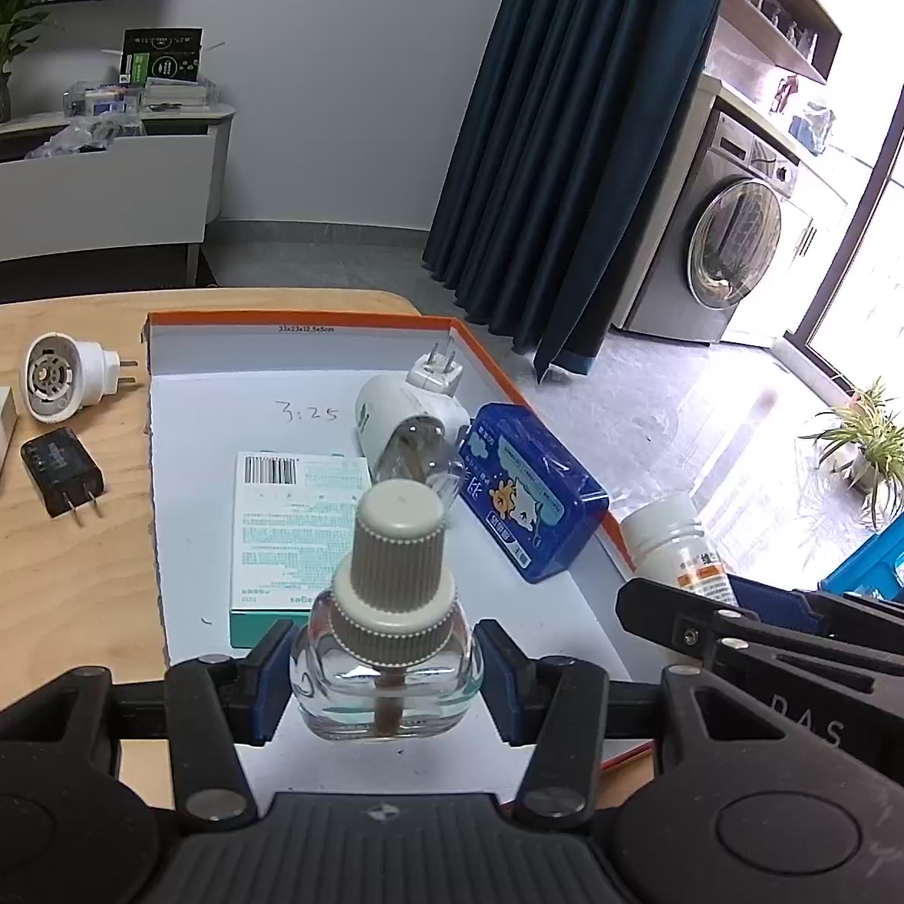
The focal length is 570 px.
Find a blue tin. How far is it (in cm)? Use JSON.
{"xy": [532, 493], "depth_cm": 29.9}
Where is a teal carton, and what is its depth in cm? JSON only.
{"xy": [298, 532], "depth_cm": 26.0}
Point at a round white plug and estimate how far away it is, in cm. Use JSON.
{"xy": [63, 378], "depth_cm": 30.7}
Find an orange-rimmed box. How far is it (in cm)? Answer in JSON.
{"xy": [477, 360], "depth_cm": 40.2}
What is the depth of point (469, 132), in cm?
136.0
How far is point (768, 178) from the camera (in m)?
1.373
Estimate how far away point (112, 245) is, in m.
0.980
